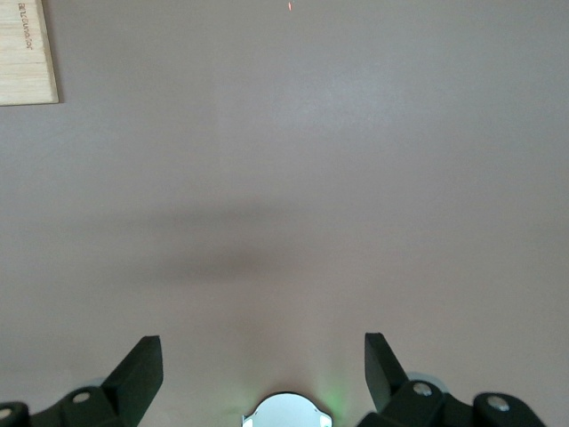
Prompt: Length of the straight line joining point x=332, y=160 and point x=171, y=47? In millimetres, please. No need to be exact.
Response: approximately 343 mm

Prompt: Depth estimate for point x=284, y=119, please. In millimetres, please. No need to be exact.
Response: approximately 611 mm

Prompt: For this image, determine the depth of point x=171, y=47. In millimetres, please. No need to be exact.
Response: approximately 591 mm

